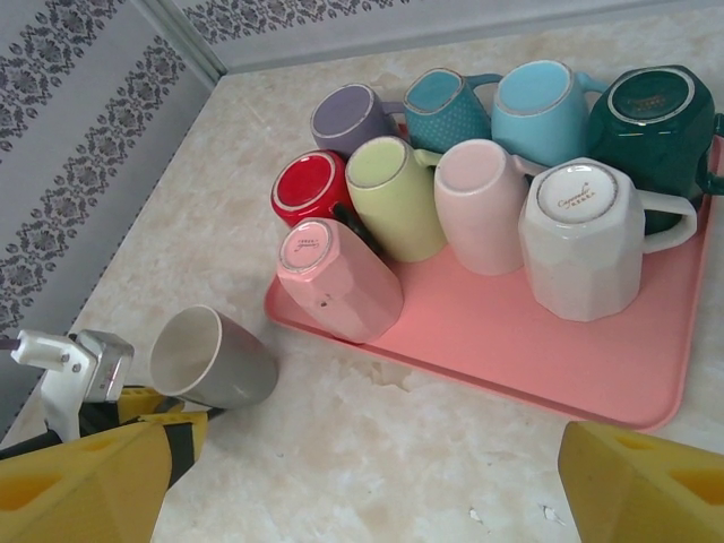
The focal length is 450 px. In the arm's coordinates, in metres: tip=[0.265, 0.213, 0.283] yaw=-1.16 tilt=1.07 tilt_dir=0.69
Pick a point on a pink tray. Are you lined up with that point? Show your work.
Pink tray: pixel (634, 385)
Going straight down, the gripper lands at: (536, 514)
Offset right in the picture ≈ 0.082 m
Offset up in the picture ≈ 0.078 m
Picture right, in the arm's axes = (cos(yaw), sin(yaw)) = (cos(-1.16), sin(-1.16)) = (0.399, -0.917)
Picture up, in the arm's axes = (-sin(yaw), cos(yaw)) = (0.917, 0.399)
Move = offset right · picture right + offset up · picture up = 0.082 · (0.399, -0.917) + 0.078 · (0.917, 0.399) = (0.104, -0.044) m
Goal = tip + move = (0.265, 0.213) + (0.104, -0.044) = (0.369, 0.169) m
Length of the move = √(0.104² + (-0.044)²) = 0.113 m
Lined up (within 0.02 m)? 0.113 ≥ 0.02, so no
